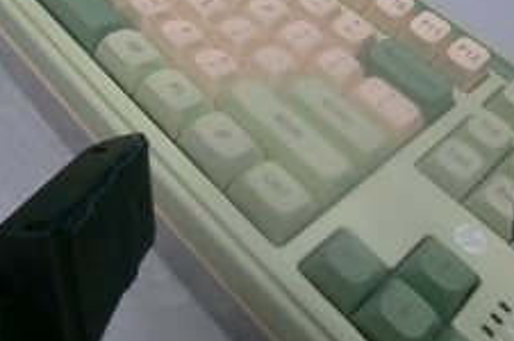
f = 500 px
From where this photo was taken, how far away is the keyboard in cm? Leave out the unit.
16.4
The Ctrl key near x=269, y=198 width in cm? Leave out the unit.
2.2
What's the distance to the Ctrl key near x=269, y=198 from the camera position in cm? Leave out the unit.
14.0
